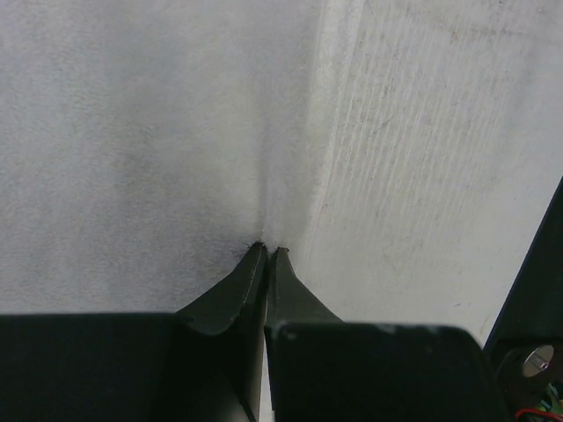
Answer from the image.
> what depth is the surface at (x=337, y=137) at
The surface at (x=337, y=137) sits about 14.4cm away.
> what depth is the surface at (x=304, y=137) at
The surface at (x=304, y=137) sits about 13.9cm away.
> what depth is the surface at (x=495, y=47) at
The surface at (x=495, y=47) sits about 15.2cm away.
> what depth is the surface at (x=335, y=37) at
The surface at (x=335, y=37) sits about 12.8cm away.
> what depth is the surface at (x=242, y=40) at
The surface at (x=242, y=40) sits about 11.9cm away.
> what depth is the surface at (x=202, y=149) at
The surface at (x=202, y=149) sits about 12.9cm away.
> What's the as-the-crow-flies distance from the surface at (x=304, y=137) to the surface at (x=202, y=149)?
~4.1cm
